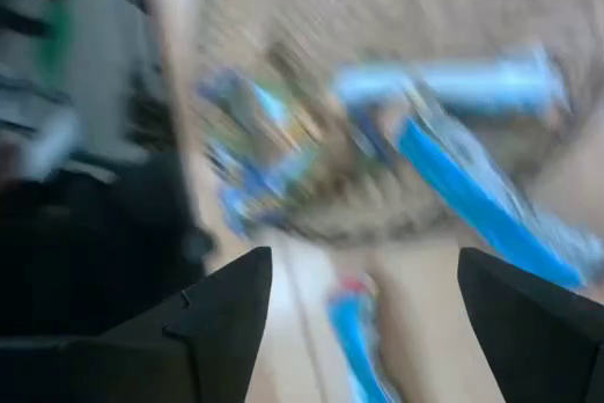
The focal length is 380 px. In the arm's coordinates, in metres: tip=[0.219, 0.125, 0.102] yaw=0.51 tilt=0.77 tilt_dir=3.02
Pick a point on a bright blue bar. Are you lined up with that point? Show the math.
Bright blue bar: at (479, 195)
Going straight down, the gripper lands at: (482, 242)
Offset right in the picture ≈ 0.002 m
Offset up in the picture ≈ 0.025 m
Picture right, in the arm's axes = (cos(yaw), sin(yaw)) = (cos(0.51), sin(0.51)) = (0.873, 0.488)
Picture up, in the arm's axes = (-sin(yaw), cos(yaw)) = (-0.488, 0.873)
Move = offset right · picture right + offset up · picture up = 0.002 · (0.873, 0.488) + 0.025 · (-0.488, 0.873) = (-0.010, 0.023) m
Target = tip + move = (0.219, 0.125) + (-0.010, 0.023) = (0.209, 0.148) m
Length of the move = √((-0.010)² + 0.023²) = 0.025 m
Lined up (within 0.02 m)? 0.025 ≥ 0.02, so no
